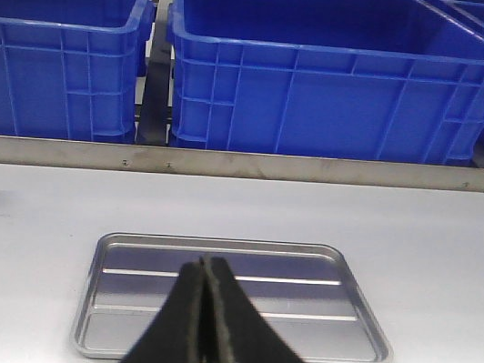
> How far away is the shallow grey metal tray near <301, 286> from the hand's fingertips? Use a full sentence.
The shallow grey metal tray near <301, 286> is located 31.2 centimetres from the end effector's fingertips.
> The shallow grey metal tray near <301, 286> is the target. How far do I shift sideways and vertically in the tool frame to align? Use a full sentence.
To line the gripper up with the shallow grey metal tray near <301, 286> in its own frame, it should move 9.0 centimetres to the right and 16.8 centimetres down.
